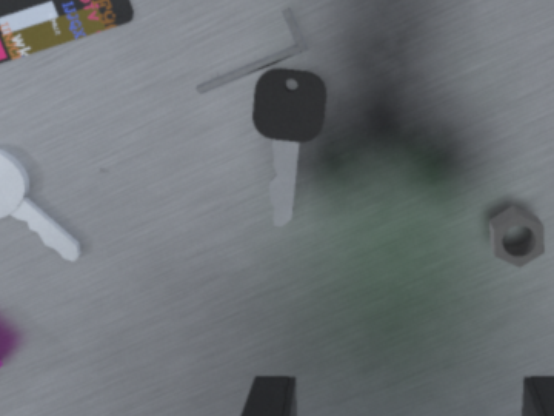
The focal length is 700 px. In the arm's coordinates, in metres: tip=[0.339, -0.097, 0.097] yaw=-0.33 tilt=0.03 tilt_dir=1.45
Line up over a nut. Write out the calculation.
Nut: pixel (522, 250)
Spot straight below the gripper: (394, 253)
Gap right in the image ≈ 0.042 m
Gap up in the image ≈ 0.004 m
Image right, in the arm's axes = (cos(yaw), sin(yaw)) = (cos(-0.33), sin(-0.33)) = (0.946, -0.324)
Image up, in the arm's axes = (-sin(yaw), cos(yaw)) = (0.324, 0.946)
Move = gap right * image right + gap up * image up = 0.042 * (0.946, -0.324) + 0.004 * (0.324, 0.946) = (0.041, -0.010) m
Target = tip + move = (0.339, -0.097) + (0.041, -0.010) = (0.380, -0.107) m
Length of the move = sqrt(0.041^2 + (-0.010)^2) = 0.042 m
Lined up before the move (within 0.02 m)? 0.042 >= 0.02, so no
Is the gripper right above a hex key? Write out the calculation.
Hex key: pixel (262, 62)
Spot straight below the gripper: (394, 253)
Gap right in the image ≈ -0.042 m
Gap up in the image ≈ 0.066 m
Image right, in the arm's axes = (cos(yaw), sin(yaw)) = (cos(-0.33), sin(-0.33)) = (0.946, -0.324)
Image up, in the arm's axes = (-sin(yaw), cos(yaw)) = (0.324, 0.946)
Move = gap right * image right + gap up * image up = -0.042 * (0.946, -0.324) + 0.066 * (0.324, 0.946) = (-0.018, 0.076) m
Target = tip + move = (0.339, -0.097) + (-0.018, 0.076) = (0.321, -0.021) m
Length of the move = sqrt((-0.018)^2 + 0.076^2) = 0.078 m
Lined up (within 0.02 m)? 0.078 >= 0.02, so no
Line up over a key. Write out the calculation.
Key: pixel (288, 127)
Spot straight below the gripper: (394, 253)
Gap right in the image ≈ -0.035 m
Gap up in the image ≈ 0.045 m
Image right, in the arm's axes = (cos(yaw), sin(yaw)) = (cos(-0.33), sin(-0.33)) = (0.946, -0.324)
Image up, in the arm's axes = (-sin(yaw), cos(yaw)) = (0.324, 0.946)
Move = gap right * image right + gap up * image up = -0.035 * (0.946, -0.324) + 0.045 * (0.324, 0.946) = (-0.019, 0.054) m
Target = tip + move = (0.339, -0.097) + (-0.019, 0.054) = (0.320, -0.043) m
Length of the move = sqrt((-0.019)^2 + 0.054^2) = 0.057 m
Lined up before the move (within 0.02 m)? 0.057 >= 0.02, so no
